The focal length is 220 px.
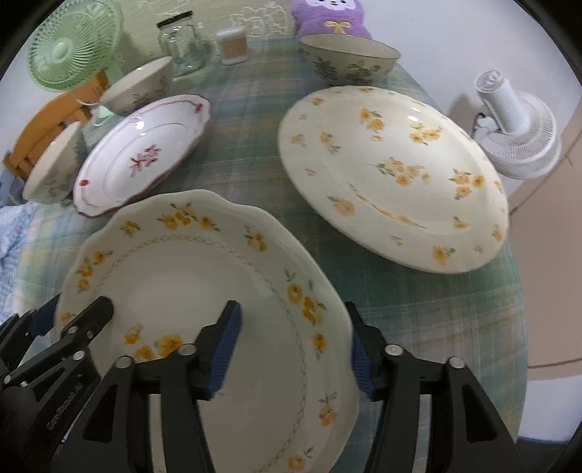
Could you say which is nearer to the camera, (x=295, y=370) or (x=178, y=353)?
(x=178, y=353)

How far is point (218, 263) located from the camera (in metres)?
0.12

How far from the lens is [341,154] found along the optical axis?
169mm

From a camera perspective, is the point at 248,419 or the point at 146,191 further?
the point at 146,191

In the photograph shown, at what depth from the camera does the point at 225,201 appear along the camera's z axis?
0.392 ft

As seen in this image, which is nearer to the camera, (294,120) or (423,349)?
(423,349)

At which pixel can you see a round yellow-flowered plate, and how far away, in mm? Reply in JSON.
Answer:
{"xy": [393, 174], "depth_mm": 165}

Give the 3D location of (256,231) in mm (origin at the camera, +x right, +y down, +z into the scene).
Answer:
(-17, -9, 113)

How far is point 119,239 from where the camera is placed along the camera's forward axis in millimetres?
123

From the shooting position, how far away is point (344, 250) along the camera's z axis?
146 millimetres

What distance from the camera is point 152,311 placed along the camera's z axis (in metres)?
0.12

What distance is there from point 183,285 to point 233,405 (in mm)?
77

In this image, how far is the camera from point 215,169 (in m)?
0.18

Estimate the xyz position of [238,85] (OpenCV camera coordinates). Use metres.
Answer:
(-0.073, -0.233, 0.251)

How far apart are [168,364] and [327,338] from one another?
6.6 cm

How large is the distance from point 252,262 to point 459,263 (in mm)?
120

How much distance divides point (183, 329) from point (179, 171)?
14.4cm

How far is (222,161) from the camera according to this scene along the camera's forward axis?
7.28 inches
